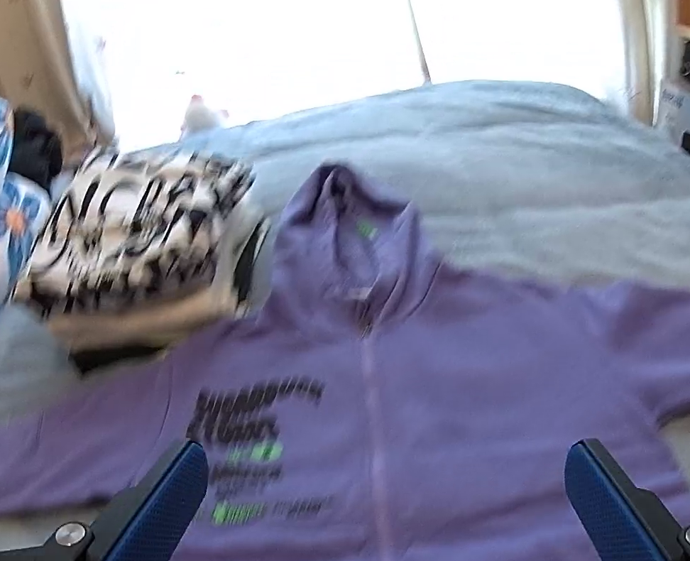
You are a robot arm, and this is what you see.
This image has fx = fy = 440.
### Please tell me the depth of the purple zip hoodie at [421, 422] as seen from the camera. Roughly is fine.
15 inches

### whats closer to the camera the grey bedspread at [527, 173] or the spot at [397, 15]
The grey bedspread at [527, 173]

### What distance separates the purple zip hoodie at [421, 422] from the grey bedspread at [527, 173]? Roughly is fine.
20 inches

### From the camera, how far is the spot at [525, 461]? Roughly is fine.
12 inches

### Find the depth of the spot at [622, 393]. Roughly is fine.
13 inches

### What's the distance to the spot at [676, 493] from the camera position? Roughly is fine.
10 inches

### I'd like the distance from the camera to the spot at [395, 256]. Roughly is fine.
21 inches

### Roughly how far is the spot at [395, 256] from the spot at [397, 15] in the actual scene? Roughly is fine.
37 inches

